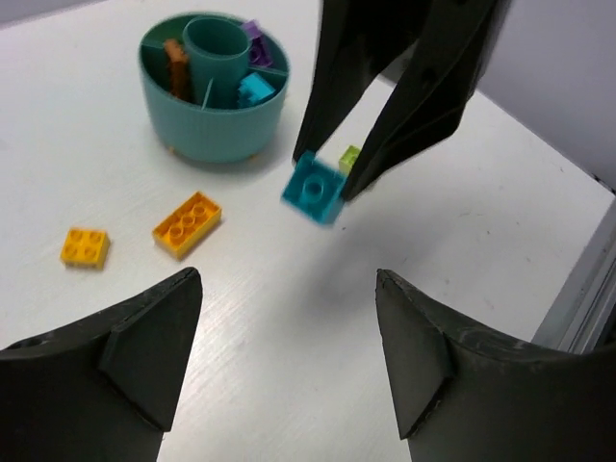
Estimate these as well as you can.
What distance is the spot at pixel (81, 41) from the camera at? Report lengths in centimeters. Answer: ~47.7 cm
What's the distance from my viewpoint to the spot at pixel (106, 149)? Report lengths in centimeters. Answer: ~41.0 cm
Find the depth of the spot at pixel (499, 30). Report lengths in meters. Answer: ~0.167 m
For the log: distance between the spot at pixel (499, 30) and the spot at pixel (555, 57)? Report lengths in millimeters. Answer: ~512 mm
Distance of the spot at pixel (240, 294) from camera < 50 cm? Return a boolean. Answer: true
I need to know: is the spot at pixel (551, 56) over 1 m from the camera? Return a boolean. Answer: false
